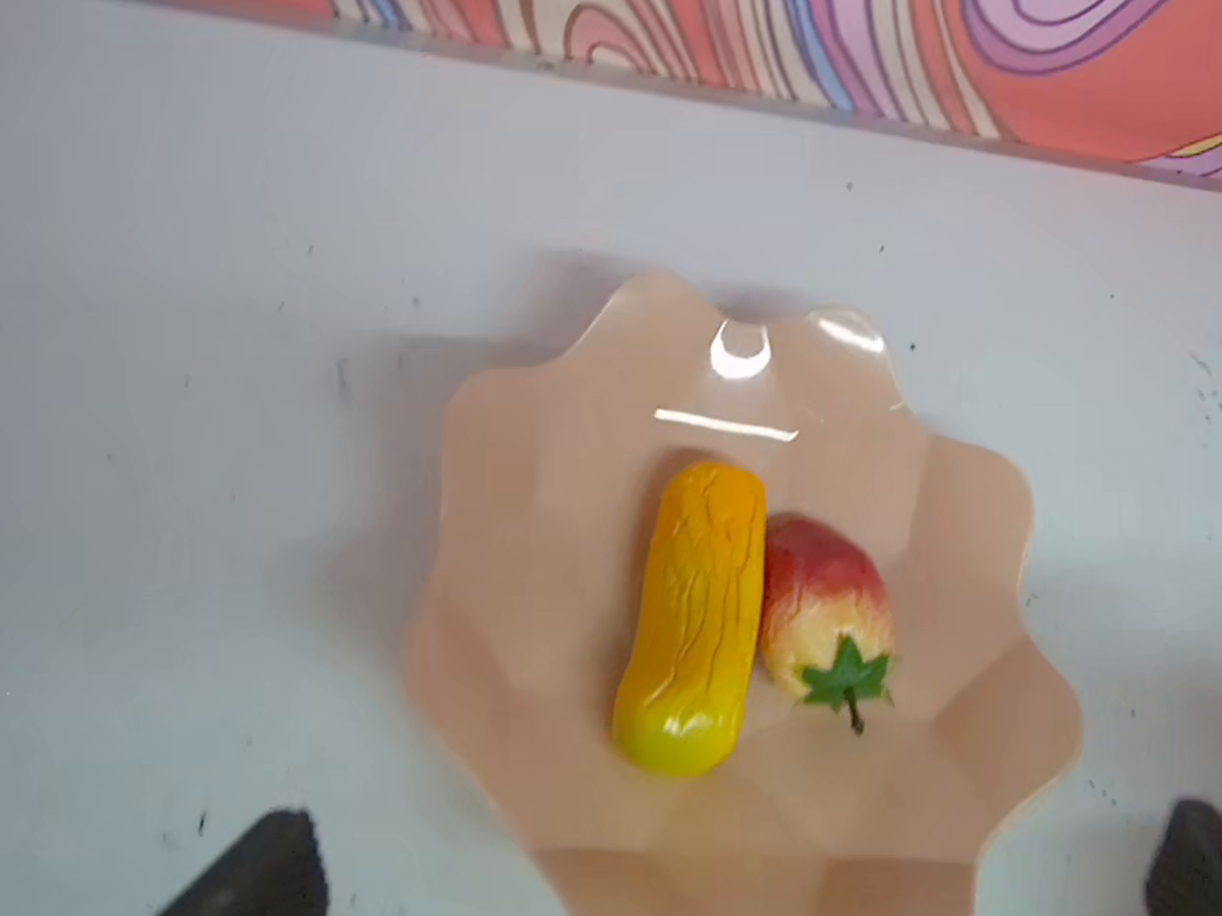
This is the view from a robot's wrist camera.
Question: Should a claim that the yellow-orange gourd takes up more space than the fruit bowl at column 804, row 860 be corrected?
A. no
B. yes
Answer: B

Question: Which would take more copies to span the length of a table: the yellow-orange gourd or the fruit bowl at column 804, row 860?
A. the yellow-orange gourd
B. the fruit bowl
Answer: A

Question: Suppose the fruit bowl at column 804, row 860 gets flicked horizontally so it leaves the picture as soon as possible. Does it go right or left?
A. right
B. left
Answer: A

